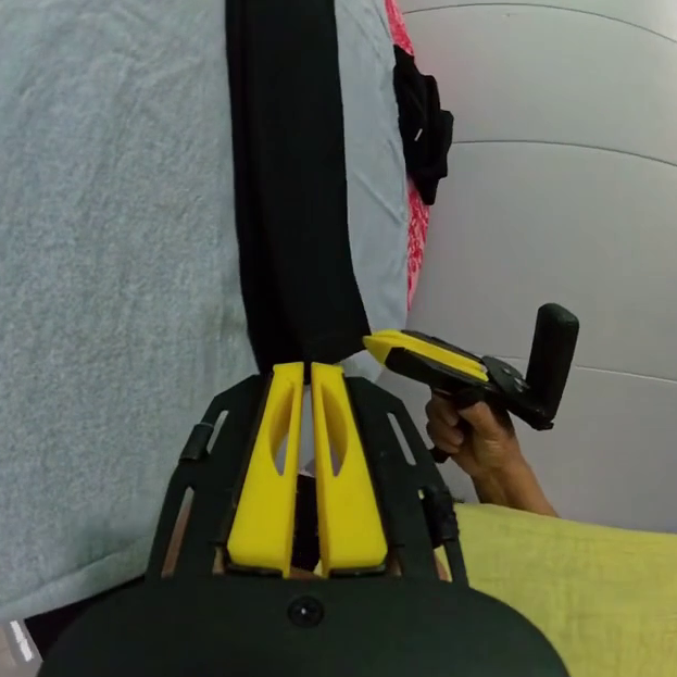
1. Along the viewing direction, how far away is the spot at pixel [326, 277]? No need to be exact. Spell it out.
Thirty-two centimetres
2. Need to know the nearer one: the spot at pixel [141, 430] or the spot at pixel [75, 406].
The spot at pixel [75, 406]
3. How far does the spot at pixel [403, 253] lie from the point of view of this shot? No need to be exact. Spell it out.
Sixty centimetres
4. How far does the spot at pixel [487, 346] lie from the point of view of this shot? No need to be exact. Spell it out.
Ninety-one centimetres
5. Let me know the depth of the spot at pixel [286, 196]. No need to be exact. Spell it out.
Twenty-five centimetres
